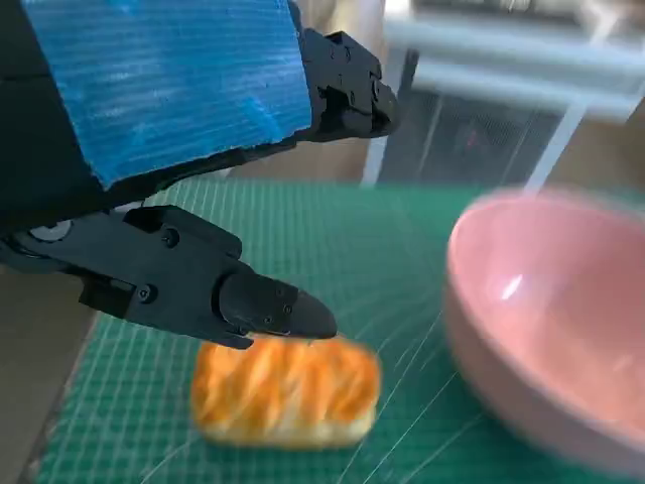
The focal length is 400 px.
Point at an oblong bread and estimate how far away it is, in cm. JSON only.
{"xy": [285, 391], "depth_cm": 21.4}
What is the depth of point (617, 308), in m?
0.281
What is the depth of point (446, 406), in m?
0.263
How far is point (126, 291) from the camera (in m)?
0.079
